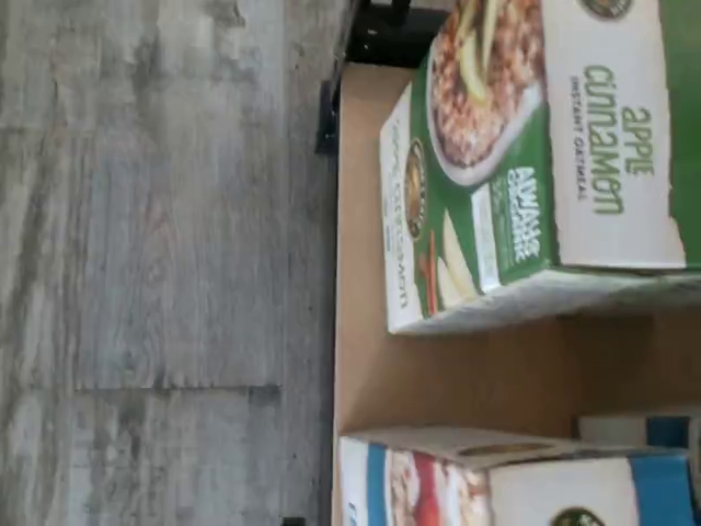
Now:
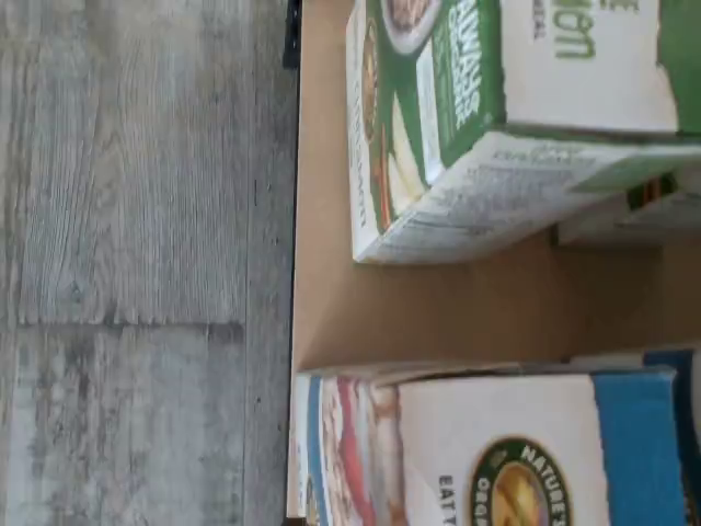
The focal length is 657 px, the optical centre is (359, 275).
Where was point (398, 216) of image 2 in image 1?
[446, 308]
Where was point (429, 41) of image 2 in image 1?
[487, 184]
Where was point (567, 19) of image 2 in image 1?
[602, 183]
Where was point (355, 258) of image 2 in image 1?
[391, 330]
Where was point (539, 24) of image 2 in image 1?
[581, 188]
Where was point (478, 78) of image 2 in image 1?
[537, 229]
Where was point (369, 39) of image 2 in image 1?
[414, 155]
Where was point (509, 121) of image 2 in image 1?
[562, 263]
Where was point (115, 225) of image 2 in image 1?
[164, 296]
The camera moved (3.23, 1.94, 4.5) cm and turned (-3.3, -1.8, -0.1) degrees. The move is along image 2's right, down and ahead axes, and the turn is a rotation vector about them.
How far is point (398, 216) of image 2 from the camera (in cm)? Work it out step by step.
Same point in image 1: (446, 308)
Lens distortion: small
With the camera's turn undone = (446, 308) rotated by (3.3, 1.8, 0.1) degrees = (467, 270)
Shift in x = 467 − 398 = 69 px
Pixels from centre = 467 − 359 = 108 px
Depth = (focal length × move right − pixels from centre × move ahead) / shift = (657 × 3.23 − 108 × 4.5) / 69 = (2122.11 − 486) / 69 = 1636.11 / 69 = 23.7 cm
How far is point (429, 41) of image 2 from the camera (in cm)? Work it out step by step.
Same point in image 1: (487, 184)
Lens distortion: small
With the camera's turn undone = (487, 184) rotated by (3.3, 1.8, 0.1) degrees = (510, 145)
Shift in y = 145 − 41 = 104 px
Pixels from centre = 145 − 275 = -130 px
Depth = (focal length × move down − pixels from centre × move ahead) / shift = (657 × 1.94 − (-130) × 4.5) / 104 = (1274.58 − (-585)) / 104 = 1859.58 / 104 = 17.9 cm
